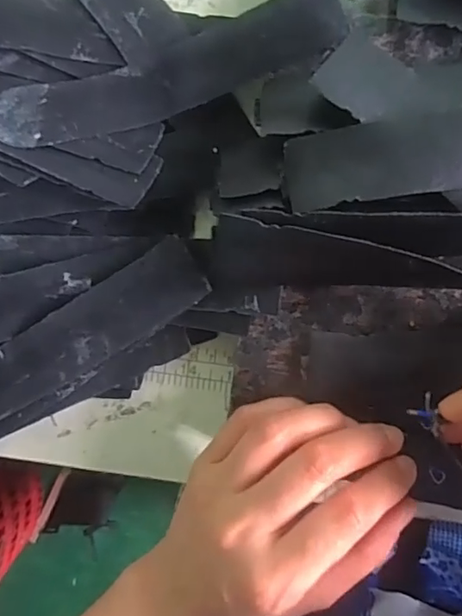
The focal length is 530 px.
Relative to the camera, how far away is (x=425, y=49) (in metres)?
0.24

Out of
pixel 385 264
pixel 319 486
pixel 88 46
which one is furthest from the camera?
pixel 88 46

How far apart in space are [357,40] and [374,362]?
0.15 m

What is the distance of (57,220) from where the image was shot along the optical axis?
282 mm

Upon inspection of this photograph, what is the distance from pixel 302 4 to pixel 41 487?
108.1cm

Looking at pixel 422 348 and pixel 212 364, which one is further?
pixel 212 364

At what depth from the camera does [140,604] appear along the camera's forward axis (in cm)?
27.0

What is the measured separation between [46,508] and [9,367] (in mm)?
938

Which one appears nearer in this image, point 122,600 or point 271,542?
point 271,542

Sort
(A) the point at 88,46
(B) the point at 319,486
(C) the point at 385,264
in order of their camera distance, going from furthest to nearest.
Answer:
1. (A) the point at 88,46
2. (C) the point at 385,264
3. (B) the point at 319,486

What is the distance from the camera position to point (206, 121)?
0.28 m

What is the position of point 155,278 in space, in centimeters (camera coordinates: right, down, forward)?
(-3.7, -1.5, 26.8)

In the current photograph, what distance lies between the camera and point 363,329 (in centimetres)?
25.9

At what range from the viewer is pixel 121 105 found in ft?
0.90

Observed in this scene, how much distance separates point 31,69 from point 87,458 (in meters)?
0.21

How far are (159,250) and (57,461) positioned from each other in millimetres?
134

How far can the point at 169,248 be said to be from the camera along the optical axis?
266mm

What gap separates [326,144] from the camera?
0.766 feet

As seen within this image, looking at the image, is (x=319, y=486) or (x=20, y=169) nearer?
(x=319, y=486)

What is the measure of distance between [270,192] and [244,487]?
0.13m

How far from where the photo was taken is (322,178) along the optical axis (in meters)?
0.23

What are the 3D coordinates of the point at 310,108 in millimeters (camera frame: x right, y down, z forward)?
(38, -95, 244)

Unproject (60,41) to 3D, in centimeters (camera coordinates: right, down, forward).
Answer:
(-9.0, -14.2, 28.1)
